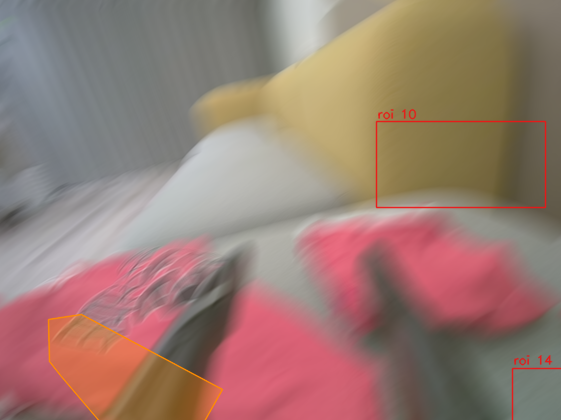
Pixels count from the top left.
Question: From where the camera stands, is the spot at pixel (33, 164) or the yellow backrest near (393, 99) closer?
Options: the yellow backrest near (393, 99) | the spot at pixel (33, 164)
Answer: the yellow backrest near (393, 99)

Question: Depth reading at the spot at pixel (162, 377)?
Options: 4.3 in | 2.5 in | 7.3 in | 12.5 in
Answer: 2.5 in

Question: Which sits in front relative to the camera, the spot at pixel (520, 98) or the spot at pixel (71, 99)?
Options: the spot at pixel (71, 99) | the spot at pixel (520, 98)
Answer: the spot at pixel (520, 98)

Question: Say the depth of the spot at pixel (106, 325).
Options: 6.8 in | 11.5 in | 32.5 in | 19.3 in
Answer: 11.5 in

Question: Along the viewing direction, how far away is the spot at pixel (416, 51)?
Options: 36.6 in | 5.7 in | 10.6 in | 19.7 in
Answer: 19.7 in

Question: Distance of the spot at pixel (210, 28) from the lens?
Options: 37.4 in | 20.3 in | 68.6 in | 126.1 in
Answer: 126.1 in

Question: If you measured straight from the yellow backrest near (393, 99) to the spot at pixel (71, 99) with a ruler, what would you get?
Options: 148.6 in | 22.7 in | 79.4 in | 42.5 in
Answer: 148.6 in

